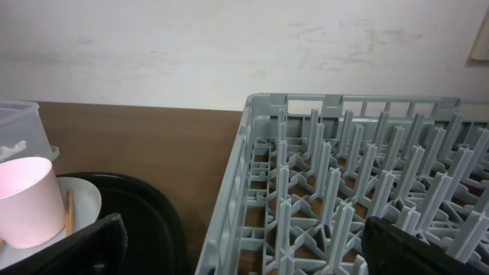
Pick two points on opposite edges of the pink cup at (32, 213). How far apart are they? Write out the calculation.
Actual size: about 10.0 cm
Endpoints: (32, 157), (32, 246)
Apparent size = 246 - 157 = 89 px
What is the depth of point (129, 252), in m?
0.28
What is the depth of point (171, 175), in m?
0.42
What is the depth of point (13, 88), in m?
0.75
